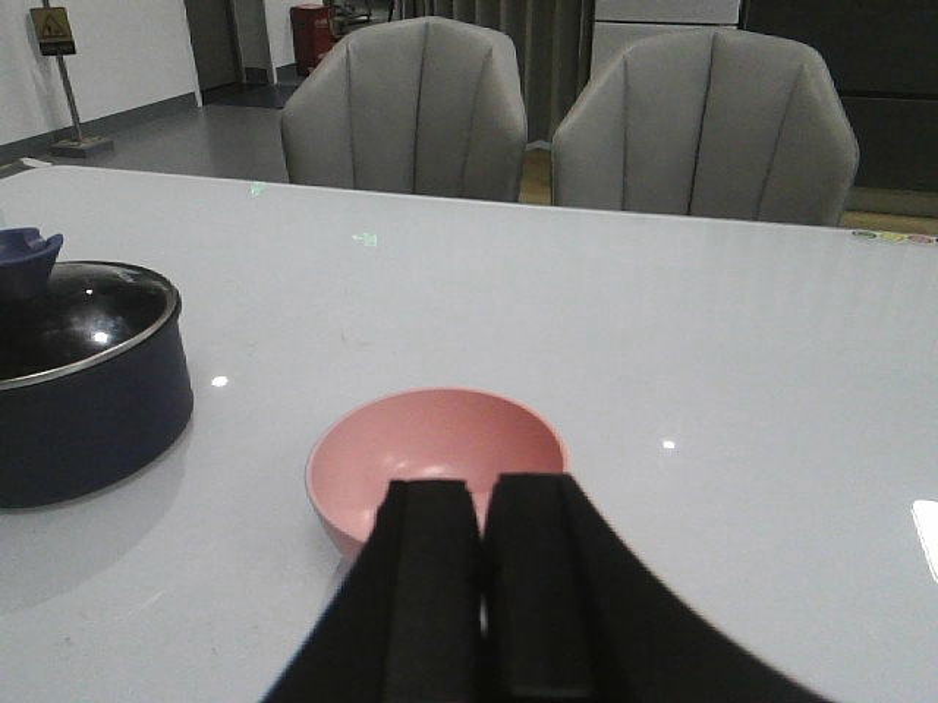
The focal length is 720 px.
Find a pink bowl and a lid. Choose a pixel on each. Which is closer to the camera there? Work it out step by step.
Pink bowl: at (425, 432), depth ≈ 42.2 cm
Lid: at (98, 308), depth ≈ 48.3 cm
Comparison: 42.2 < 48.3
Closer: pink bowl
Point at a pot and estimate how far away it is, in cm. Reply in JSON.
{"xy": [95, 391], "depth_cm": 40.5}
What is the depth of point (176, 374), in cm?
46.7
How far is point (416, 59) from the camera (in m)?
1.383
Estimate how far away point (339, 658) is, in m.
0.075
